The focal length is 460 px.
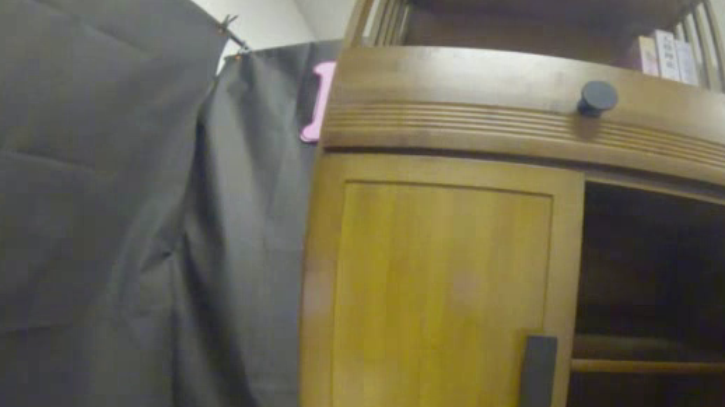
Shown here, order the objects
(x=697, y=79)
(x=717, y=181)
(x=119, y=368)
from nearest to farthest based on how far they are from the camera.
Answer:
(x=717, y=181) → (x=697, y=79) → (x=119, y=368)

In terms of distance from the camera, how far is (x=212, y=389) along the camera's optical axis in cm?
122.5

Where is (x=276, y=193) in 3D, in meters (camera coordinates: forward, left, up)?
(1.364, 0.263, 0.043)

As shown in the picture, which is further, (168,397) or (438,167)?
(168,397)

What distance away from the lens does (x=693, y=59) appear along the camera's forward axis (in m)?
0.693

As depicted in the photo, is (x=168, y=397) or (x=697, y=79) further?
(x=168, y=397)

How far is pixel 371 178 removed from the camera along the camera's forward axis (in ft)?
1.634

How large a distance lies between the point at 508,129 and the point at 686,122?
231 millimetres

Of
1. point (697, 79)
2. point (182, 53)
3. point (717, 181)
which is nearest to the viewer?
point (717, 181)

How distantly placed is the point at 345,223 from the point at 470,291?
0.527ft

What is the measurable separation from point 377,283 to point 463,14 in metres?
0.820

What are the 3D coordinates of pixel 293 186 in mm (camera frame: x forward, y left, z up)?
(1363, 211, 65)

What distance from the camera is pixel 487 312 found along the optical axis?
44.2cm

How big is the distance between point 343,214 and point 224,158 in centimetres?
104.7

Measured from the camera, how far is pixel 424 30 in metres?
0.977

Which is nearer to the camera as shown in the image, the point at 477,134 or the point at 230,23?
the point at 477,134

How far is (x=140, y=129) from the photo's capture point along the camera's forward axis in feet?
4.024

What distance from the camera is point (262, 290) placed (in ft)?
4.194

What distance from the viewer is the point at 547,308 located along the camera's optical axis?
43.0 centimetres

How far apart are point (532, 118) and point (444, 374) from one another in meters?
0.343

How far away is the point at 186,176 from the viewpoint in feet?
4.585

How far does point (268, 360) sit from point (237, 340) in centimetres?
11.6

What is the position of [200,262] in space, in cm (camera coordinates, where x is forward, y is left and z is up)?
(132.6, 50.6, -17.4)
